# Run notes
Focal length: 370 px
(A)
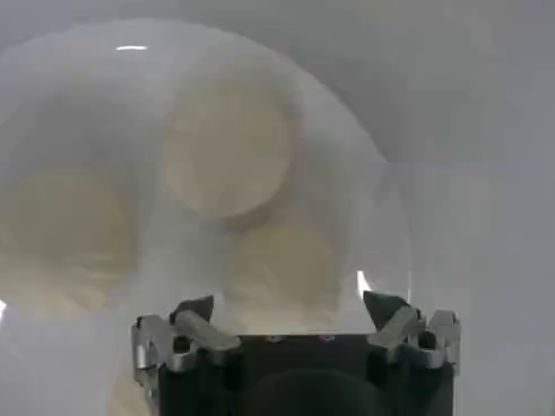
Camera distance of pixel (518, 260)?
0.303 m

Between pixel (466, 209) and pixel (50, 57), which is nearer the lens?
Pixel (50, 57)

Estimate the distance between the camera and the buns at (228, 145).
0.227 m

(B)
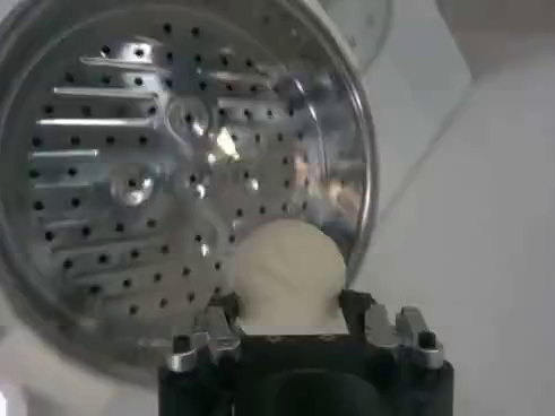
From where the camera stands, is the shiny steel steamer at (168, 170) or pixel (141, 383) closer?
Pixel (141, 383)

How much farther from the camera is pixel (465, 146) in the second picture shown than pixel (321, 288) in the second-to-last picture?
0.374 m

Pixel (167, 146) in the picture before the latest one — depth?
0.220 m

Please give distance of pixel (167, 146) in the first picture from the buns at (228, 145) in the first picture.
0.036 m

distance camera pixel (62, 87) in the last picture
0.265 m

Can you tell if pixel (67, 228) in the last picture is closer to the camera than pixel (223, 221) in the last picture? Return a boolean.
True

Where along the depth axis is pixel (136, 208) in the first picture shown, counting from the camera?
0.218 m

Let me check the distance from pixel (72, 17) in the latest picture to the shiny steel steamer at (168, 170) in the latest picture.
0.125 m

